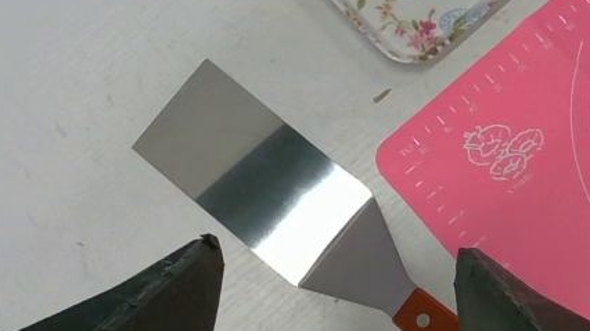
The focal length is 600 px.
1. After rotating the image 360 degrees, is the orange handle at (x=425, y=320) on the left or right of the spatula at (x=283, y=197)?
Right
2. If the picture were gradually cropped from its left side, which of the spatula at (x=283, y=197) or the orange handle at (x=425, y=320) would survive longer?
The orange handle
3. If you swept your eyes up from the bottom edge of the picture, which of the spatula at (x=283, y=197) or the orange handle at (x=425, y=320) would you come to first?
The orange handle
